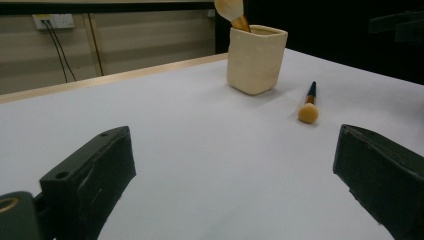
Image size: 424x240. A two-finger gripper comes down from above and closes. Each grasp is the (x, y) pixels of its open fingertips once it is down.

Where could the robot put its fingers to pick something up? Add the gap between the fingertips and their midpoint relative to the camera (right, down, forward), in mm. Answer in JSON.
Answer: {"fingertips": [[290, 111], [323, 126]], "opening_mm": 52, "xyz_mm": [144, -2, 331]}

